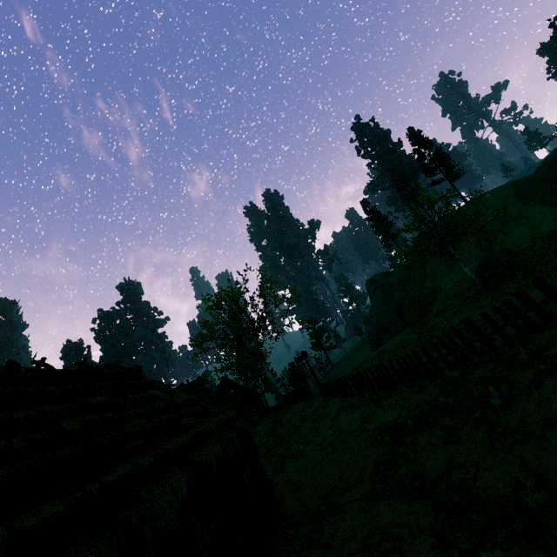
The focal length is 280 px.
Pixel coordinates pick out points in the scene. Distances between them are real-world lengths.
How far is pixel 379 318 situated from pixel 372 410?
103 feet

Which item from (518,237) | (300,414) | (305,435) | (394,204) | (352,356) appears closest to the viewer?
(305,435)

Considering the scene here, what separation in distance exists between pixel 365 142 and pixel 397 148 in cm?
839

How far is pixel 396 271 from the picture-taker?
53.7 meters

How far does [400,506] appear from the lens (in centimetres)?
759

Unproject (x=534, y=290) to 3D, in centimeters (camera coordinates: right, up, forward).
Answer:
(1691, -78, 1838)

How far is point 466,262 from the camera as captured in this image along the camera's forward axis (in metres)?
36.8

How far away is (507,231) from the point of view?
1309 inches

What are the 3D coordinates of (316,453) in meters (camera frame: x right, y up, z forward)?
(1.89, -8.77, 13.92)

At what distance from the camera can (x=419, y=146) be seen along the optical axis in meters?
47.0

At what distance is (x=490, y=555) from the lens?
496 centimetres

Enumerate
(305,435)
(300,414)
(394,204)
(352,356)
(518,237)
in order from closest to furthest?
(305,435) < (300,414) < (518,237) < (352,356) < (394,204)

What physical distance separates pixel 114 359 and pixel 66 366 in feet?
35.6

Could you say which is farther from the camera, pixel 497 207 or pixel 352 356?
pixel 352 356

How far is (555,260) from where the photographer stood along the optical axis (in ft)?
68.9

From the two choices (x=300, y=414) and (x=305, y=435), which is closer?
(x=305, y=435)

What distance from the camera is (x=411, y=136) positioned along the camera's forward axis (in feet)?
158

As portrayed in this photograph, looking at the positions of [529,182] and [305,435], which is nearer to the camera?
[305,435]

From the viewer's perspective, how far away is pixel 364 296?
79.0 m

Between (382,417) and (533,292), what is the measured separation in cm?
1421

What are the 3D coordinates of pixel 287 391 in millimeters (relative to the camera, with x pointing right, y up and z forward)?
(2311, -28505, 70438)

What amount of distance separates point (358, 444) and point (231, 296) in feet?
66.8

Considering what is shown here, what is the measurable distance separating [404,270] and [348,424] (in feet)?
144
